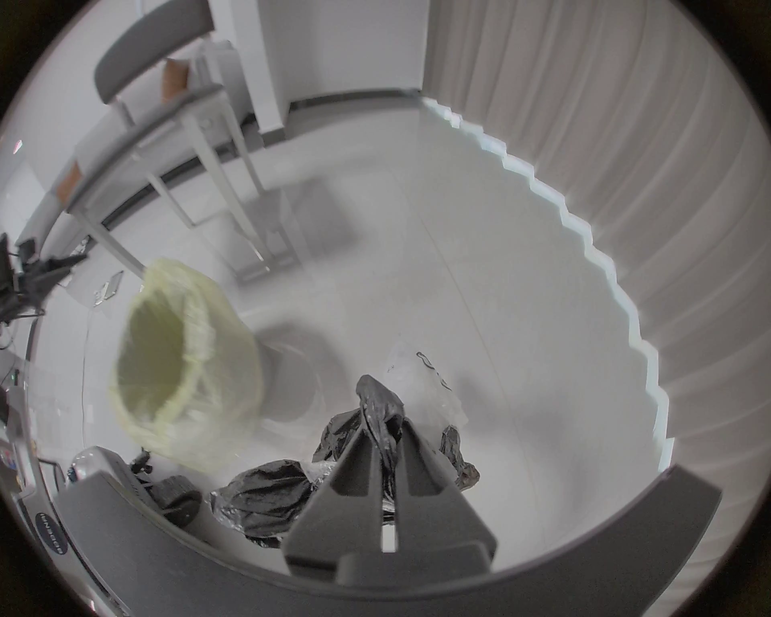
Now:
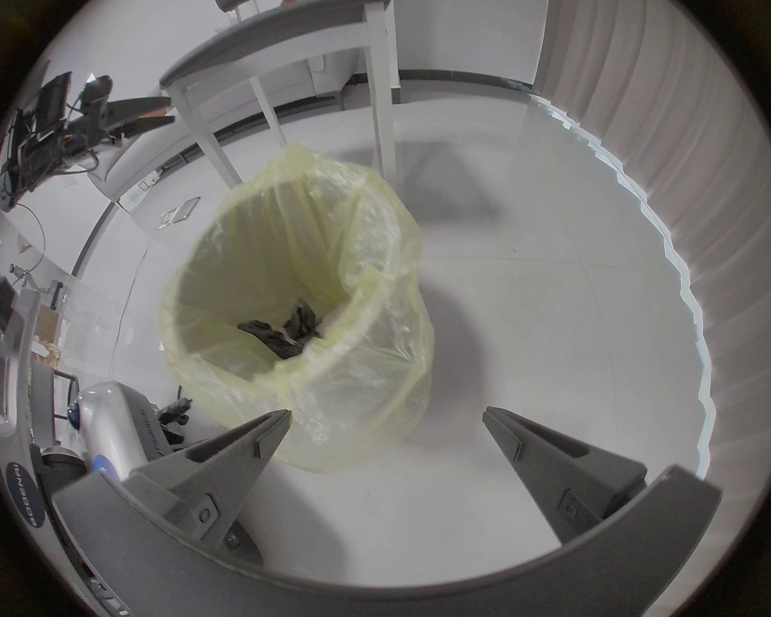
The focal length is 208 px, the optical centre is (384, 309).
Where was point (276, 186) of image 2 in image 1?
[154, 293]
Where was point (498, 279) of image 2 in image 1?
[358, 302]
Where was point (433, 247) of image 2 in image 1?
[301, 288]
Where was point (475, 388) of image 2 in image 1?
[345, 399]
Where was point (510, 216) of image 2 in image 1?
[372, 239]
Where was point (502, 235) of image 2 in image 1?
[362, 260]
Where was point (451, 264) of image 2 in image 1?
[316, 299]
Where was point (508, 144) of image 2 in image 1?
[383, 162]
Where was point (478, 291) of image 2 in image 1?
[339, 318]
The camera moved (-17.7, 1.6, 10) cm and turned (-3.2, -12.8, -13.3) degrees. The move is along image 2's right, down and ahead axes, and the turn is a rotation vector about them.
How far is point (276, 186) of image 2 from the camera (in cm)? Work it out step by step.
In image 1: (154, 293)
Lens distortion: too large to triangulate
Estimated depth ≈ 19.5 cm
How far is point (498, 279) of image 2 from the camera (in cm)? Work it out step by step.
In image 1: (358, 302)
Lens distortion: too large to triangulate
Estimated depth ≈ 38.8 cm
